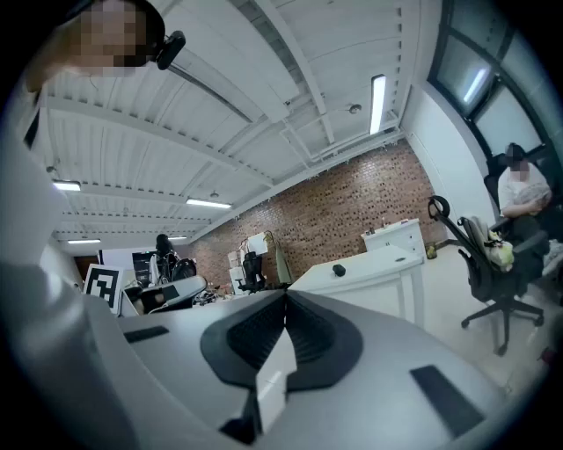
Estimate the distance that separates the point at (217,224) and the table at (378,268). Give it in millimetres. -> approximately 4839 millimetres
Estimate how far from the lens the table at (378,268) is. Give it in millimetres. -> approximately 611 millimetres
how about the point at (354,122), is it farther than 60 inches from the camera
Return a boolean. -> true
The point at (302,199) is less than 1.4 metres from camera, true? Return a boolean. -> false
